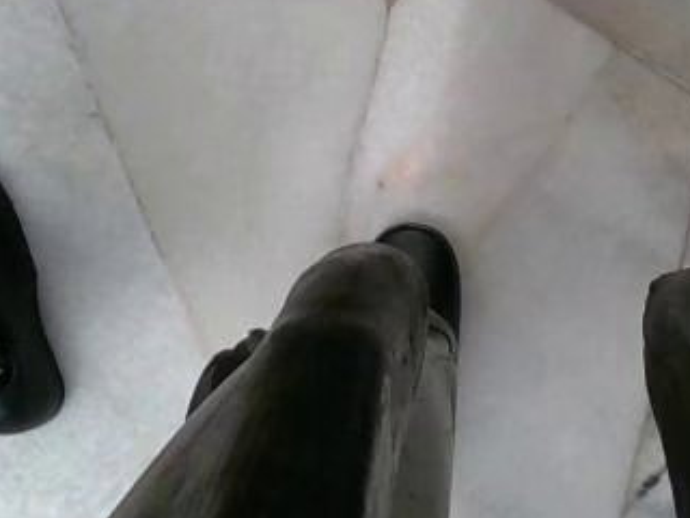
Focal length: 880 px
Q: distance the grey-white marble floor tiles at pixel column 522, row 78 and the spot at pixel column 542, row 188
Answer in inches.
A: 3.2
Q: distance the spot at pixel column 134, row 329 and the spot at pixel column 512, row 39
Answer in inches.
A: 13.7
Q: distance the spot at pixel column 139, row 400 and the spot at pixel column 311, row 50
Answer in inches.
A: 11.4
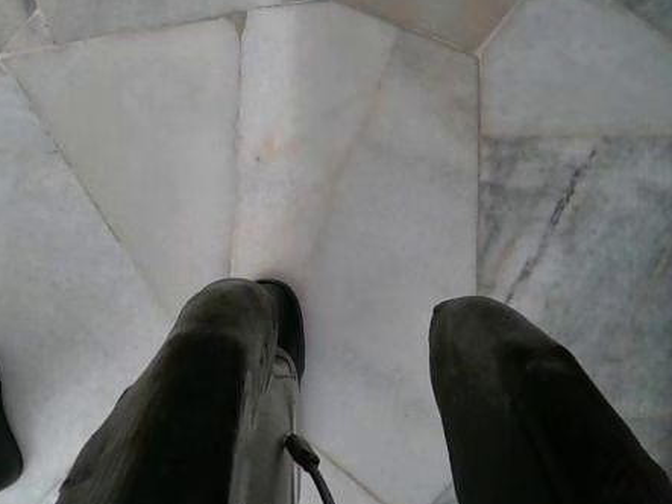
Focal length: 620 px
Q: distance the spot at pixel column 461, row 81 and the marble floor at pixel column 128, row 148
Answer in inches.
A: 13.8
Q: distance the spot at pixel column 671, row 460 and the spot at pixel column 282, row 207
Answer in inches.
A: 20.0
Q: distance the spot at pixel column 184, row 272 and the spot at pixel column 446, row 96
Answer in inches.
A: 12.9
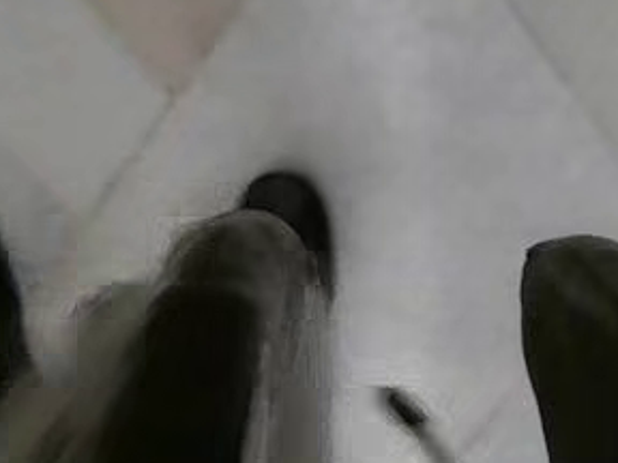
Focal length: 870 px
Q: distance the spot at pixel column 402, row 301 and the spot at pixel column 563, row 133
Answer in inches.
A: 6.7
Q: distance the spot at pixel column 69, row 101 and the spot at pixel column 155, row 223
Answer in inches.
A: 4.2
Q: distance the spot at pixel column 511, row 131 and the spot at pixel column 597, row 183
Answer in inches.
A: 2.9
